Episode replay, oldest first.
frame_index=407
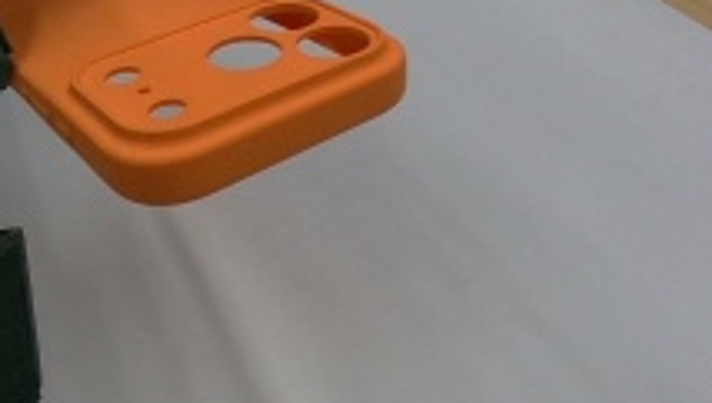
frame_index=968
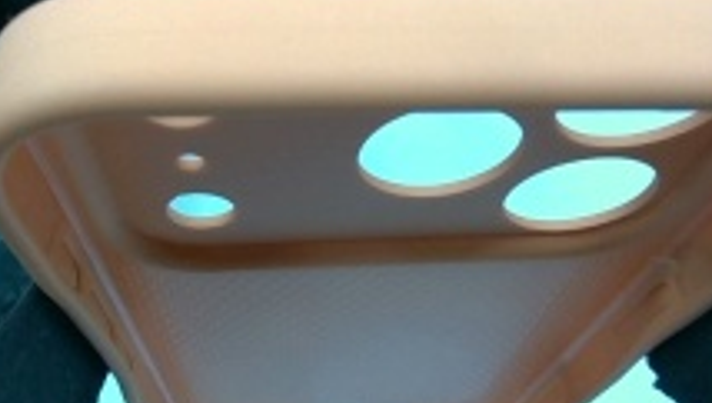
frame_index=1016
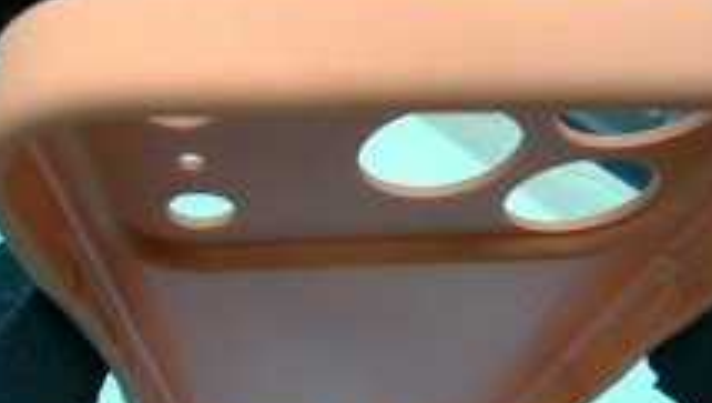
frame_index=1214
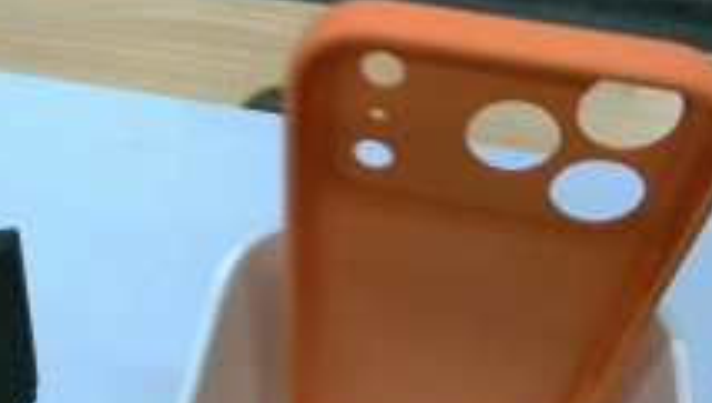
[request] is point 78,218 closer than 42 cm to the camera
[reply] Yes.
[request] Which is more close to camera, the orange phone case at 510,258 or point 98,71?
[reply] The orange phone case at 510,258.
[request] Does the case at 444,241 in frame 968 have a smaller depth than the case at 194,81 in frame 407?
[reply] Yes.
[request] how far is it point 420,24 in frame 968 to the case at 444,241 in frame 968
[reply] Around 3.6 cm.
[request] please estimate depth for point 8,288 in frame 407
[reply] Around 8.2 cm.
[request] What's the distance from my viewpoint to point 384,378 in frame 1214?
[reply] Around 18.6 cm.
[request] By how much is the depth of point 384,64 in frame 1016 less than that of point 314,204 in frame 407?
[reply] 26.1 cm.
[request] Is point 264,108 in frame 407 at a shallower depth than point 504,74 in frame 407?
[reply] Yes.
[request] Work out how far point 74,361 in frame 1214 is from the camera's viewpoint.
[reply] Around 24.0 cm.
